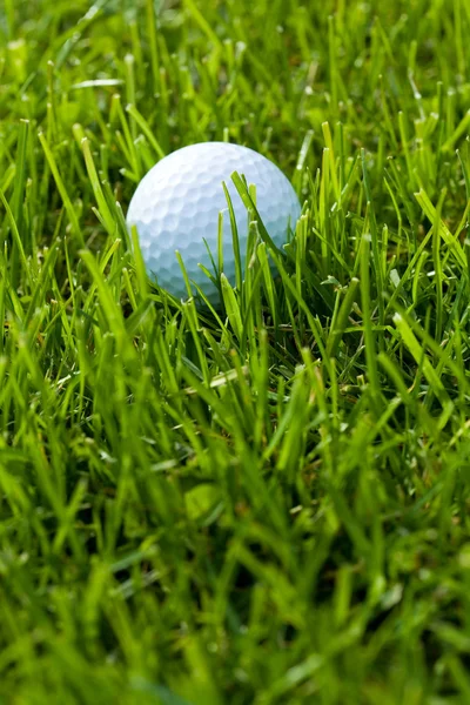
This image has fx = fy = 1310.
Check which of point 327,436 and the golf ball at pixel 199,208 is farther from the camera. The golf ball at pixel 199,208
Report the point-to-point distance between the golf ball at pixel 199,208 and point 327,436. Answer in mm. Approximately 79mm
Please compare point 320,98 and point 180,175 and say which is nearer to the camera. Point 180,175
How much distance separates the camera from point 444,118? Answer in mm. Approximately 369mm
